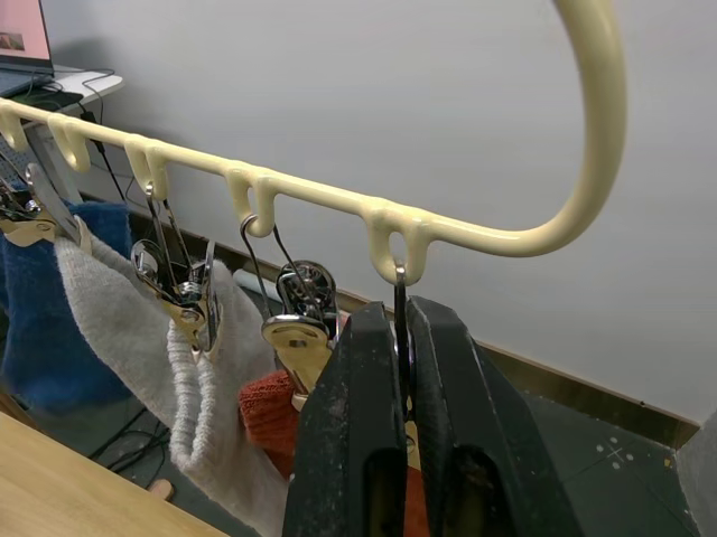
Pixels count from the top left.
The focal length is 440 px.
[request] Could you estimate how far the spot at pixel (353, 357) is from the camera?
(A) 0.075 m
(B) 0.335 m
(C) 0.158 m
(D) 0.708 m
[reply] A
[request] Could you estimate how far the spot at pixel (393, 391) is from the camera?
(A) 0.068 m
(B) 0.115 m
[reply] A
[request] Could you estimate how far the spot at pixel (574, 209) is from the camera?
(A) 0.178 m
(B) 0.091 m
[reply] B
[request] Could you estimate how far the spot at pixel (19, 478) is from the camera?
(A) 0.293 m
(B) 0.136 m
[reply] A
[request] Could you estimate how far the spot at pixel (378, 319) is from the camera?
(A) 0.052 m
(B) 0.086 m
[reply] B
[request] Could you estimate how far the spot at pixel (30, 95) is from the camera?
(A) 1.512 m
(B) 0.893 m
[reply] B
